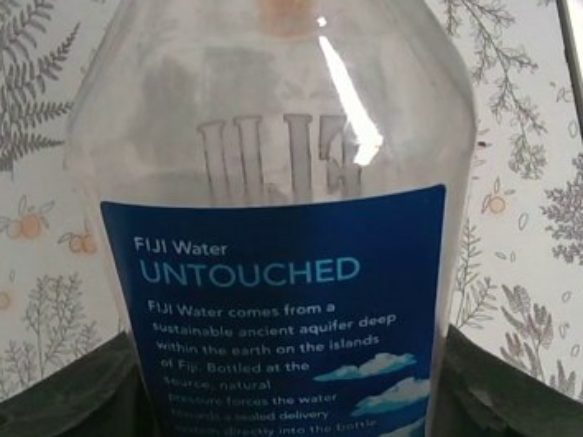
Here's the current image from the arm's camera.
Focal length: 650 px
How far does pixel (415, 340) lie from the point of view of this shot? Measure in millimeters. 86 millimeters.
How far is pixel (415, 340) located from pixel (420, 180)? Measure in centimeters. 2 centimeters.
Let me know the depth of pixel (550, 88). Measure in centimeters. 32 centimeters.
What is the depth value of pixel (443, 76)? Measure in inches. 3 inches.
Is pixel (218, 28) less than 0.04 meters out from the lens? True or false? False.
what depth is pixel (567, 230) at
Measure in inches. 12 inches.
